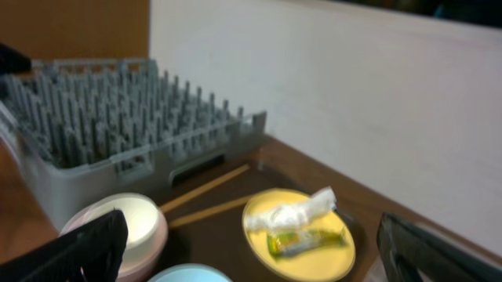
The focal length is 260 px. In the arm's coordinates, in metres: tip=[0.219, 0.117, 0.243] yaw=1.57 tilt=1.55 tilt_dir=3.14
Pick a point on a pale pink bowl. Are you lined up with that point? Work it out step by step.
Pale pink bowl: pixel (131, 269)
Where the gripper would land, going straight down: below the image
Gap right in the image ≈ -0.103 m
Gap up in the image ≈ 0.118 m
Image right, in the arm's axes = (cos(yaw), sin(yaw)) = (cos(1.57), sin(1.57)) = (0.001, 1.000)
Image up, in the arm's axes = (-sin(yaw), cos(yaw)) = (-1.000, 0.001)
Move = gap right × image right + gap up × image up = -0.103 × (0.001, 1.000) + 0.118 × (-1.000, 0.001) = (-0.118, -0.103) m
New position = tip + move = (0.219, 0.117) + (-0.118, -0.103) = (0.101, 0.014) m
Distance to move = √((-0.118)² + (-0.103)²) = 0.157 m
Lined up (within 0.02 m)? 0.157 ≥ 0.02, so no
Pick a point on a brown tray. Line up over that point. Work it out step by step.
Brown tray: pixel (206, 240)
Where the gripper would land, going straight down: below the image
Gap right in the image ≈ -0.029 m
Gap up in the image ≈ 0.210 m
Image right, in the arm's axes = (cos(yaw), sin(yaw)) = (cos(1.57), sin(1.57)) = (0.001, 1.000)
Image up, in the arm's axes = (-sin(yaw), cos(yaw)) = (-1.000, 0.001)
Move = gap right × image right + gap up × image up = -0.029 × (0.001, 1.000) + 0.210 × (-1.000, 0.001) = (-0.210, -0.029) m
New position = tip + move = (0.219, 0.117) + (-0.210, -0.029) = (0.009, 0.088) m
Distance to move = √((-0.210)² + (-0.029)²) = 0.212 m
Lined up to begin with (within 0.02 m)? 0.212 ≥ 0.02, so no
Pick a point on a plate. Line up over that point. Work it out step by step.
Plate: pixel (321, 265)
Where the gripper would land, going straight down: below the image
Gap right in the image ≈ 0.147 m
Gap up in the image ≈ 0.190 m
Image right, in the arm's axes = (cos(yaw), sin(yaw)) = (cos(1.57), sin(1.57)) = (0.001, 1.000)
Image up, in the arm's axes = (-sin(yaw), cos(yaw)) = (-1.000, 0.001)
Move = gap right × image right + gap up × image up = 0.147 × (0.001, 1.000) + 0.190 × (-1.000, 0.001) = (-0.190, 0.147) m
New position = tip + move = (0.219, 0.117) + (-0.190, 0.147) = (0.029, 0.264) m
Distance to move = √((-0.190)² + 0.147²) = 0.240 m
Lined up to begin with (within 0.02 m)? 0.240 ≥ 0.02, so no
